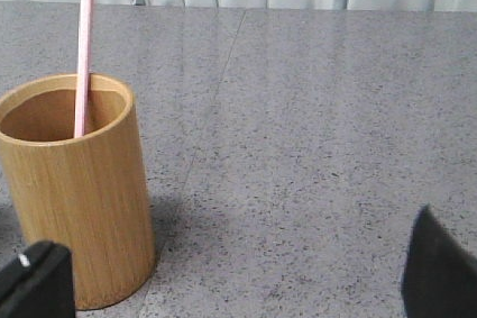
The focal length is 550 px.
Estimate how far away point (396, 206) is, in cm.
42.9
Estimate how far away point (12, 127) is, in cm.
33.2
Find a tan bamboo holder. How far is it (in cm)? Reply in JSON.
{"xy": [79, 193], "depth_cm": 30.8}
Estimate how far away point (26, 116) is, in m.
0.344
